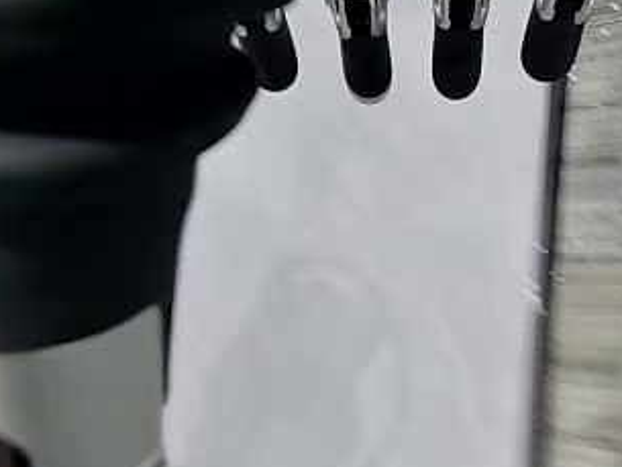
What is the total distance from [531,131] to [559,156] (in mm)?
41

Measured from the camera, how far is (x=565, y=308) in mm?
610

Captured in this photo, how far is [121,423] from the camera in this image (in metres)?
0.086

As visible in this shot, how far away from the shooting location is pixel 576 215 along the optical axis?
0.620 meters

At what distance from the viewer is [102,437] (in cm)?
8.3

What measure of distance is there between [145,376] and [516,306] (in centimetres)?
56.3

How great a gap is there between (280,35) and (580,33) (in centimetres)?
8.1

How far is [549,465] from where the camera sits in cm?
59.1

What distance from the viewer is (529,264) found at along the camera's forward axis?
2.007 ft

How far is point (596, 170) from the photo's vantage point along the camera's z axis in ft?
2.026

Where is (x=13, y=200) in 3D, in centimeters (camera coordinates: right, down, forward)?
(-2.2, -0.2, 5.2)

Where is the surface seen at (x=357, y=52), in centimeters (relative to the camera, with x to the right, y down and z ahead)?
(1.4, -5.2, 18.4)

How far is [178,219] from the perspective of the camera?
6.5cm

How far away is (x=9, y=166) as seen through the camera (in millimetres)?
50

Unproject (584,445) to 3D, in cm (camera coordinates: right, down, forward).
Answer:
(25.9, 20.2, 58.1)

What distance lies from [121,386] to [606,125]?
644 mm
